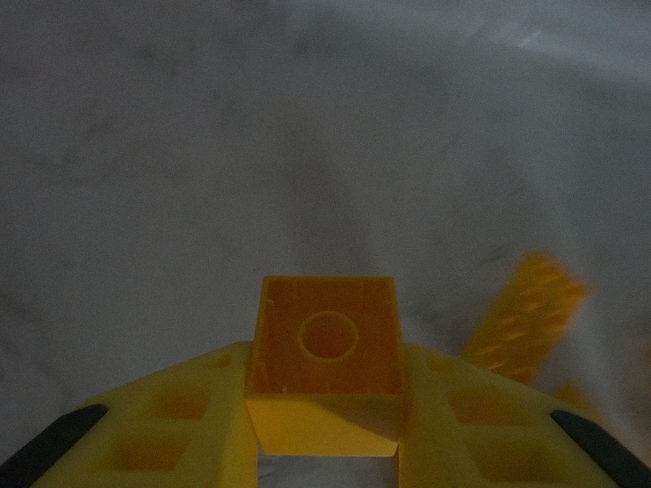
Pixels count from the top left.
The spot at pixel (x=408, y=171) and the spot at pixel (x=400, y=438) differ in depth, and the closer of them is the spot at pixel (x=400, y=438).
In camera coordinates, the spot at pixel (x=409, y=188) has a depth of 195 mm.
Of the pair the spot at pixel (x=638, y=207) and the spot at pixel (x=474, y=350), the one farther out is the spot at pixel (x=638, y=207).
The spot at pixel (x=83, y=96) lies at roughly 183 mm from the camera.
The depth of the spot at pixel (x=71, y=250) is 174 mm.
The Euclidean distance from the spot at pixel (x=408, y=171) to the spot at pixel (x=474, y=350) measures 90 mm.
